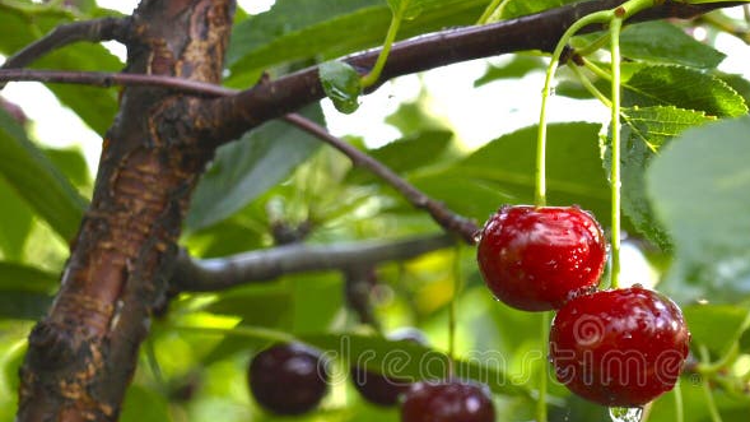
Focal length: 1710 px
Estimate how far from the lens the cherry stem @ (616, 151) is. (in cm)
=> 26.1
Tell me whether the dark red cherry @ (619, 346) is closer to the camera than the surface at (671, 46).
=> yes
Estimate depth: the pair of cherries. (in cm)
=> 26.7
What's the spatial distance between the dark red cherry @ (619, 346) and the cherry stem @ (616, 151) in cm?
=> 3.0
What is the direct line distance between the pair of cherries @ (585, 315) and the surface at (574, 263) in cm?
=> 1.0
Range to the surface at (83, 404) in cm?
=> 30.3
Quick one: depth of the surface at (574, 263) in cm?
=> 27.3
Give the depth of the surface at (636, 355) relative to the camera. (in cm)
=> 26.4
